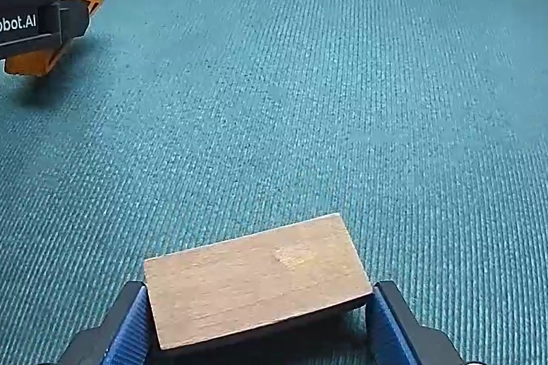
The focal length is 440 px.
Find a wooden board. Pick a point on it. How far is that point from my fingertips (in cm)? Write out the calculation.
Where the fingertips would meet: pixel (267, 293), depth ~ 12.9 cm
Wooden board: pixel (219, 292), depth ~ 11.0 cm
Forward = object depth - fingertip depth = 11.0 - 12.9 = -1.9 cm
Right of the fingertips ~ -1.3 cm
Down from the fingertips ~ -0.6 cm
Total distance = sqrt(forward**2 + right**2 + down**2) = sqrt((-1.9)**2 + (-1.3)**2 + (-0.6)**2) = 2.4 cm
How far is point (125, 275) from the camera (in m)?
0.13
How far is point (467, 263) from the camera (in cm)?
13.2
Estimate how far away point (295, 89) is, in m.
0.18
